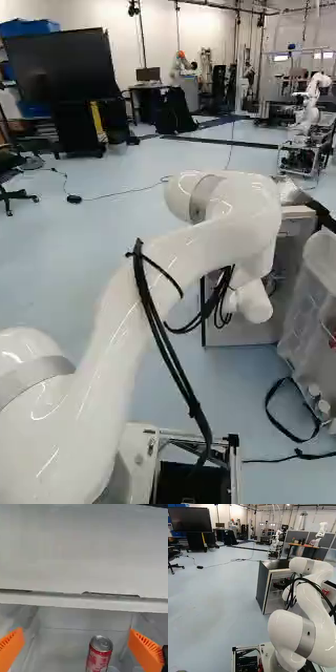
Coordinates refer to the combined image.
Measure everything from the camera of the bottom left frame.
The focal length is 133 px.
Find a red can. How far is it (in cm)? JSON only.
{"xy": [98, 660], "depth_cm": 31.2}
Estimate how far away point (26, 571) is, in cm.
16.2
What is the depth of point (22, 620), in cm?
33.1
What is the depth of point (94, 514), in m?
0.134
